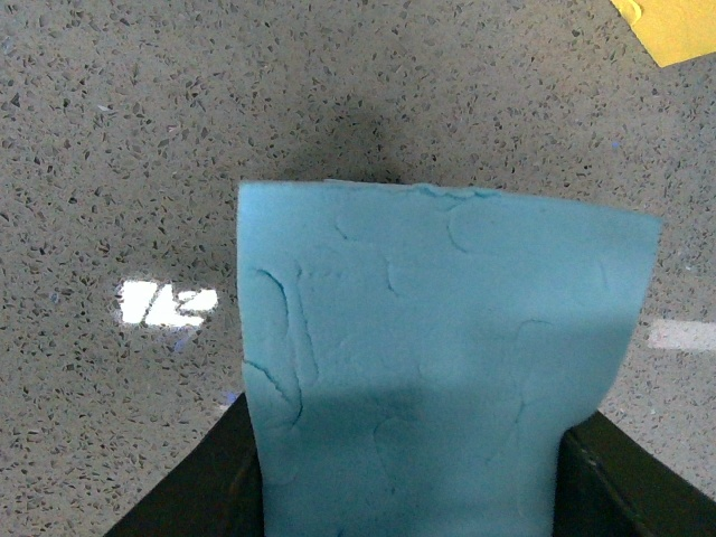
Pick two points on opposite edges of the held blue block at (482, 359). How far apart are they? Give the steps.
Physical span ≈ 5.9 cm
Endpoints: (244, 359), (622, 359)
Span in the image = 622 - 244 = 378 px
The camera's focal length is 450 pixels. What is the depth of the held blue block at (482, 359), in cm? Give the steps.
Distance from the camera = focal length × physical span / span in the image = 450 × 5.9 / 378 = 7.0 cm
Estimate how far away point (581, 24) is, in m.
0.188
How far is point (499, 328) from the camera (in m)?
0.067
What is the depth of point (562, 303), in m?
0.068
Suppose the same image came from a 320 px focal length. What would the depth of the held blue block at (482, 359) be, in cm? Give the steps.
Distance from the camera = focal length × physical span / span in the image = 320 × 5.9 / 378 = 5.0 cm
